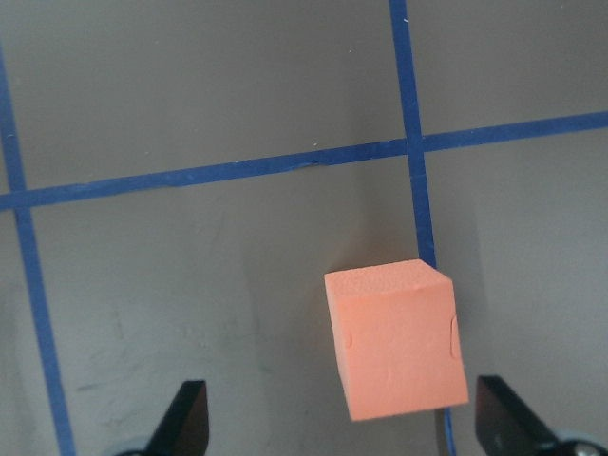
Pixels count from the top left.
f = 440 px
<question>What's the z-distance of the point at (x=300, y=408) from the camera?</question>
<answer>approximately 274 mm</answer>
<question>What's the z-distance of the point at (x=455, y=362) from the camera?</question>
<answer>approximately 211 mm</answer>
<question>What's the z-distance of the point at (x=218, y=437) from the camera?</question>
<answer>approximately 274 mm</answer>
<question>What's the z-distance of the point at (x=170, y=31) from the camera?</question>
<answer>approximately 249 mm</answer>
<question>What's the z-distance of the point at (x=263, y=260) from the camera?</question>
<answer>approximately 264 mm</answer>
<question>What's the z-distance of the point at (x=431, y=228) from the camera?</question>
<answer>approximately 266 mm</answer>
